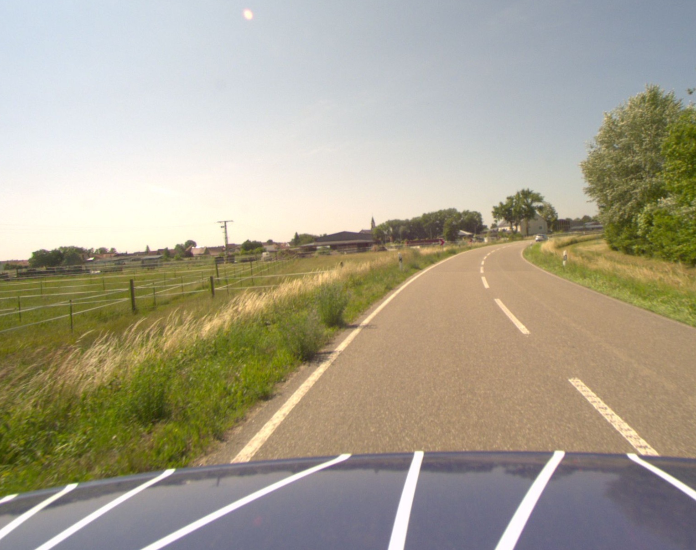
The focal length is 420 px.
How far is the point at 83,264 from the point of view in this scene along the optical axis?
9041 centimetres

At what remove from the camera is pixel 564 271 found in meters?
15.6

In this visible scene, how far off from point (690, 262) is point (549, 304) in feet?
61.0

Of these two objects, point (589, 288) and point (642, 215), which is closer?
point (589, 288)

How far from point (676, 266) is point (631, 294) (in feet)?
59.1

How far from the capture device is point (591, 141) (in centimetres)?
3282

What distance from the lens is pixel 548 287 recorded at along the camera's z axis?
12.6 meters

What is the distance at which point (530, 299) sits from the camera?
1050 cm

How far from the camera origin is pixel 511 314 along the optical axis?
8.52m

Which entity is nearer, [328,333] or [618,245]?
[328,333]

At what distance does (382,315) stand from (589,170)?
104ft

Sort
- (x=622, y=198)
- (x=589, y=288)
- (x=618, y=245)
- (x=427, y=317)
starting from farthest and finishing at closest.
(x=618, y=245) > (x=622, y=198) > (x=589, y=288) > (x=427, y=317)

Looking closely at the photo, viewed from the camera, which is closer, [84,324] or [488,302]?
[488,302]

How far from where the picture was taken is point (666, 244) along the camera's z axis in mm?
22154

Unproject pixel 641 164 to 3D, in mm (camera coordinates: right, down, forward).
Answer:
(26916, -9955, 33015)

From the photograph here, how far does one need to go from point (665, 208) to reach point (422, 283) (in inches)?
826

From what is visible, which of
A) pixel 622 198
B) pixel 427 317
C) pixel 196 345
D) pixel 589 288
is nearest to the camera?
pixel 196 345

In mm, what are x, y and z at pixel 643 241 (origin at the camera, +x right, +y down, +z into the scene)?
(23238, -2540, 28733)

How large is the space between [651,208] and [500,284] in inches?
782

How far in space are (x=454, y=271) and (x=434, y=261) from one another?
7.38 meters

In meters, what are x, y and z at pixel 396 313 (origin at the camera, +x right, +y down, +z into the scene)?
(1.21, 0.86, 9.48)

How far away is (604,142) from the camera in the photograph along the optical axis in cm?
3416

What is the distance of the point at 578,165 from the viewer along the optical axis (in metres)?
35.6
